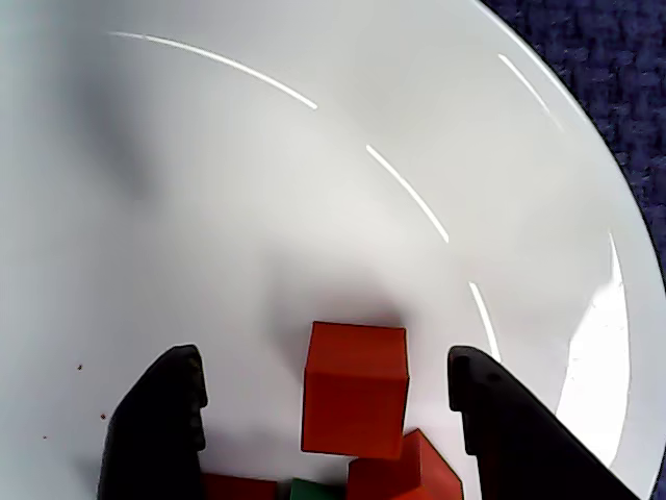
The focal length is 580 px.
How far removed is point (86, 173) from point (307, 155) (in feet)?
0.19

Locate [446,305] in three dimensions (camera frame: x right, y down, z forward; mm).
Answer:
(17, 14, 135)

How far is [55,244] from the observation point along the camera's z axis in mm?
131

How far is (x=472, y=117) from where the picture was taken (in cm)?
12.0

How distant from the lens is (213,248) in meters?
0.13

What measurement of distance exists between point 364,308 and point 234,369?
3.8 centimetres

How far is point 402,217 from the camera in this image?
12.9 cm

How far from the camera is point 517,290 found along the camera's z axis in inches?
5.20

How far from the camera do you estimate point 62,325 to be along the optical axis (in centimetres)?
13.7

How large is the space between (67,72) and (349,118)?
70 millimetres

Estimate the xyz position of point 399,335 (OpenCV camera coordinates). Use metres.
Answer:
(0.006, 0.021, 0.132)

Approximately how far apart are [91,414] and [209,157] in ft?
0.28

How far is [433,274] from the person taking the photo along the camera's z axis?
133 millimetres

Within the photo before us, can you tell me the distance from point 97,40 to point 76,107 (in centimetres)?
1.8

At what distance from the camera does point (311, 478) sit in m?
0.15

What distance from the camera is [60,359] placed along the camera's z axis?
140 mm

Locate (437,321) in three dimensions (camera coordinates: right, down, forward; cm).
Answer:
(1.5, 1.8, 13.6)
